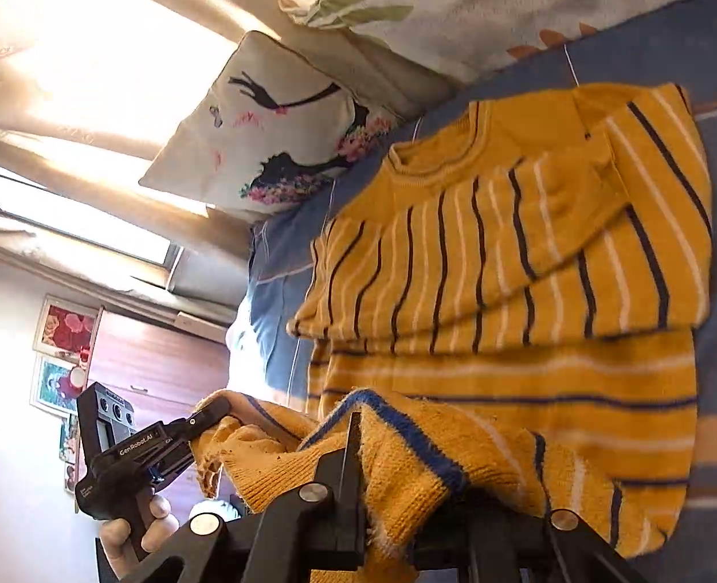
(1) More than 4 inches between the camera and pixel (118, 565)?
Solution: Yes.
(2) More than 22 inches between the camera and pixel (351, 332)?
Solution: No.
(3) More than 20 inches between the camera and pixel (214, 83)?
Solution: No.
(4) More than 67 inches between the camera and pixel (193, 230)?
Solution: No.
(5) More than 100 inches between the camera and pixel (85, 249)?
Solution: No.
(6) More than 27 inches between the camera and pixel (409, 74)?
Solution: No.
(7) Could you estimate how far pixel (207, 258) is from the camera (inches)?
Solution: 30.2 inches.
